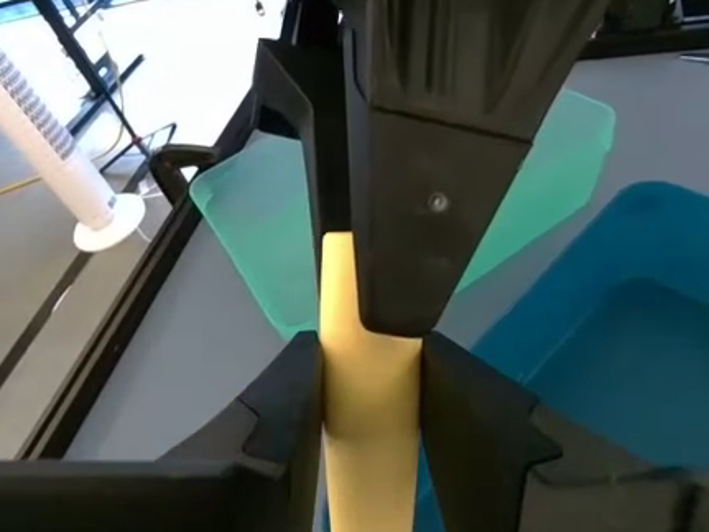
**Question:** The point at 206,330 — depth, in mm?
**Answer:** 388 mm

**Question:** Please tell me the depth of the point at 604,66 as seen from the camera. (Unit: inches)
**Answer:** 18.7 in

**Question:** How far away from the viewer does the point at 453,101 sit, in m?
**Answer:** 0.076 m

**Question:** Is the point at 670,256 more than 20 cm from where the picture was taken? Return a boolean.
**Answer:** True

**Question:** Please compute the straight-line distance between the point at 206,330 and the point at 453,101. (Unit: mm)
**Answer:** 344 mm

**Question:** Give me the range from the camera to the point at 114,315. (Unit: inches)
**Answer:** 15.9 in

